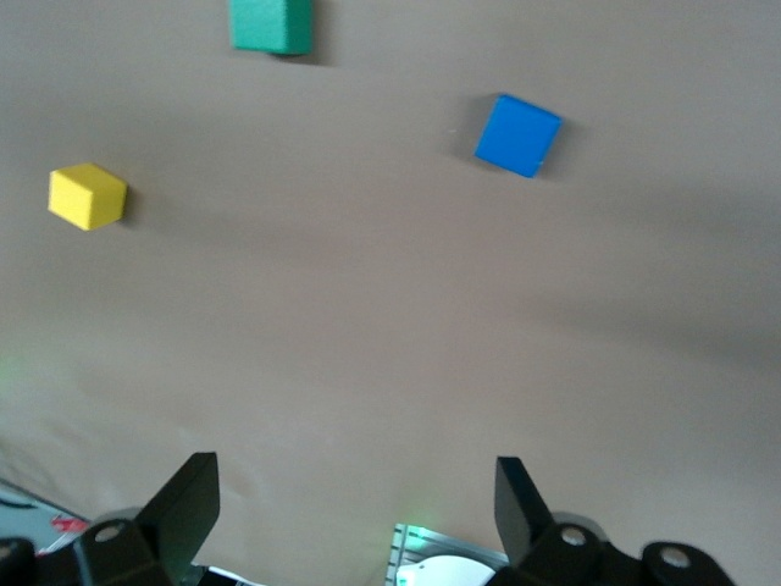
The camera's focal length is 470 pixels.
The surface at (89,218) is 4.7 cm above the table.
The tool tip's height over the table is 32.3 cm.
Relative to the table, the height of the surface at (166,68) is 0.0 cm.
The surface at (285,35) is 4.7 cm above the table.
